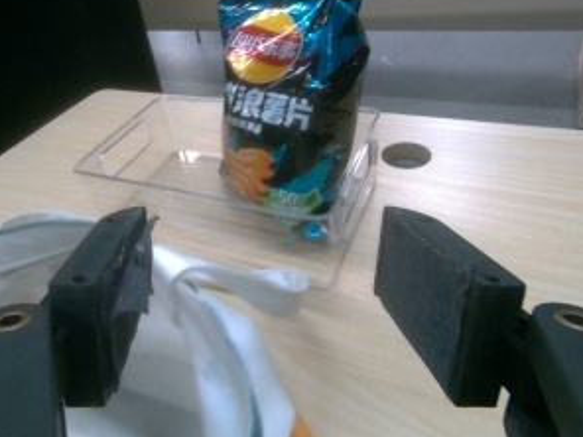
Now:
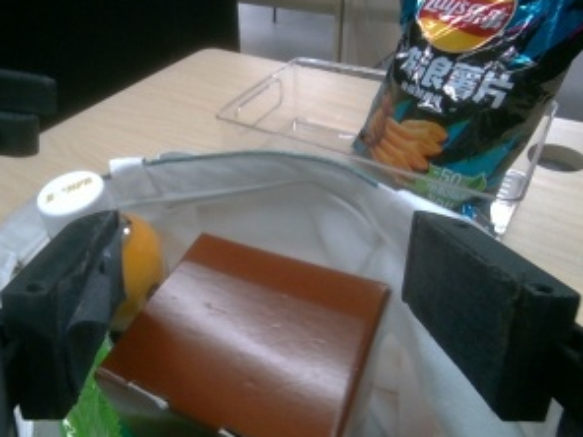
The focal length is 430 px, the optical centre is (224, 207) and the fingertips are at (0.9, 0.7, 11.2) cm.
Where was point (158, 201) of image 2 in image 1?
out of view
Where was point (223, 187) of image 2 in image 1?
[37, 254]
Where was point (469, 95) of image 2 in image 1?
[281, 121]
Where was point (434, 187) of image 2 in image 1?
[277, 208]
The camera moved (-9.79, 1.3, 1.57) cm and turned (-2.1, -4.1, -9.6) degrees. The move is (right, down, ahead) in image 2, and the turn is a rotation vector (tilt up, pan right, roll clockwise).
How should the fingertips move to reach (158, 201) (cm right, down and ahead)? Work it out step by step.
Same point in image 1: out of view, so can't triangulate
Depth by eye ≈ 27.7 cm
Right of the camera = (x - centre x) × depth / focal length = (158 - 224) × 27.7 / 430 = -4.3 cm
Down from the camera = (y - centre y) × depth / focal length = (201 - 207) × 27.7 / 430 = -0.4 cm
Offset = (right, down, depth) - fingertips = (-4.3, -0.4, 27.7) - (0.9, 0.7, 11.2) = (-5.2, -1.1, 16.5) cm
Between the fingers? no
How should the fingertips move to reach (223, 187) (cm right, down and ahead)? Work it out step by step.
Same point in image 1: (37, 254)
Lens distortion: small
Corrected for the turn = (37, 254) rotated by (2.1, 4.1, 9.6) degrees = (69, 209)
Disparity in x = 69 - 223 = -154 px
Pixels from centre = 69 - 224 = -155 px
Depth = (focal length × move right - pixels from centre × move ahead) / disparity = (430 × (-9.79) - (-155) × 1.57) / (-154) = (-4209.7 - (-243.35)) / (-154) = -3966.35 / (-154) = 25.8 cm
Right of the camera = (x - centre x) × depth / focal length = (223 - 224) × 25.8 / 430 = -0.1 cm
Down from the camera = (y - centre y) × depth / focal length = (187 - 207) × 25.8 / 430 = -1.2 cm
Offset = (right, down, depth) - fingertips = (-0.1, -1.2, 25.8) - (0.9, 0.7, 11.2) = (-1.0, -1.9, 14.6) cm
Between the fingers? no
